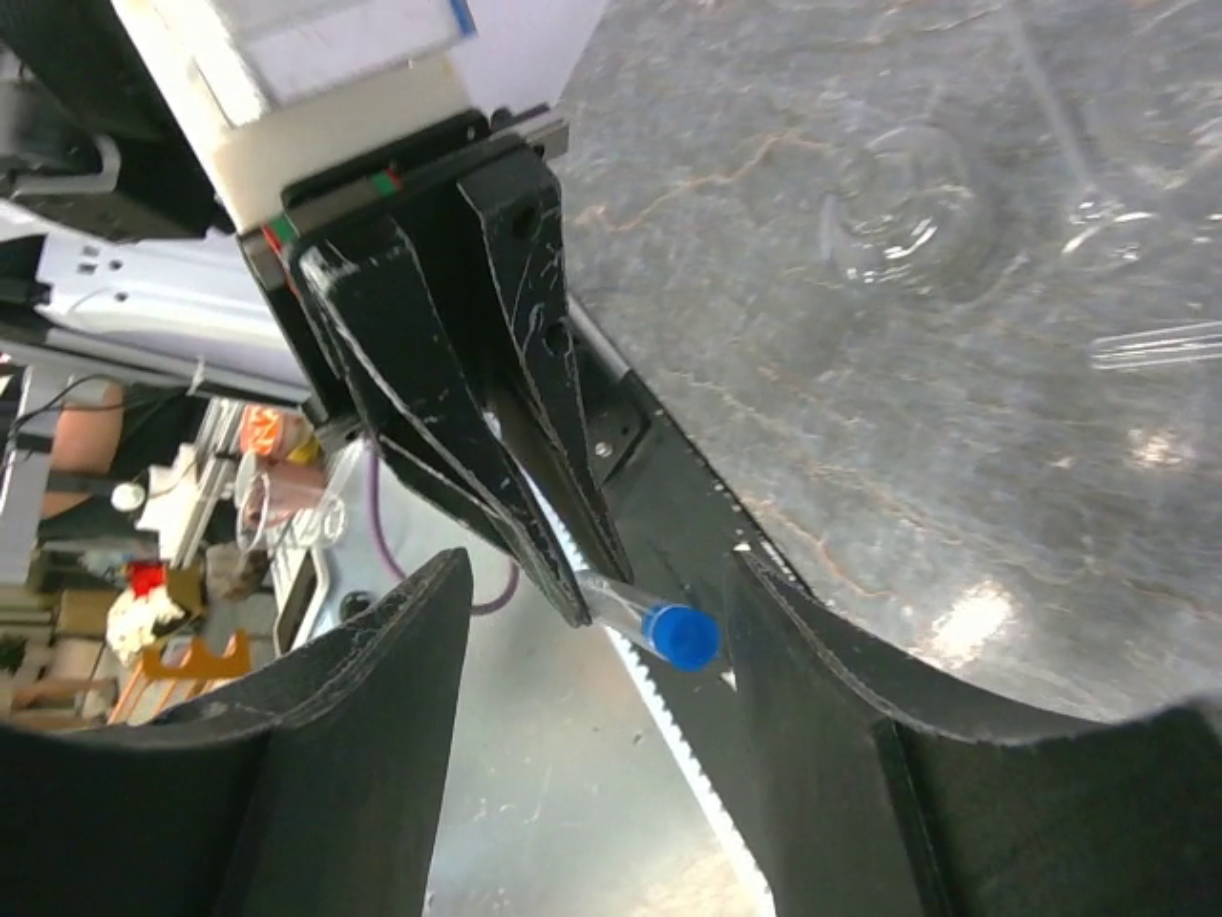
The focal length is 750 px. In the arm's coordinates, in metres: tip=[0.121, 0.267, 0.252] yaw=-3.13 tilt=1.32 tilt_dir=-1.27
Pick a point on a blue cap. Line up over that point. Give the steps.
Blue cap: pixel (680, 631)
Spot straight below the gripper: (1044, 632)
Offset right in the picture ≈ 0.000 m
Offset up in the picture ≈ -0.012 m
Picture right, in the arm's axes = (cos(yaw), sin(yaw)) = (cos(-3.13), sin(-3.13)) = (-1.000, -0.012)
Picture up, in the arm's axes = (-sin(yaw), cos(yaw)) = (0.012, -1.000)
Move = offset right × picture right + offset up × picture up = 0.000 × (-1.000, -0.012) + (-0.012) × (0.012, -1.000) = (0.000, 0.012) m
Goal = tip + move = (0.121, 0.267) + (0.000, 0.012) = (0.121, 0.279) m
Length of the move = √(0.000² + 0.012²) = 0.012 m
Already lined up (within 0.02 m)? 0.012 < 0.02, so yes
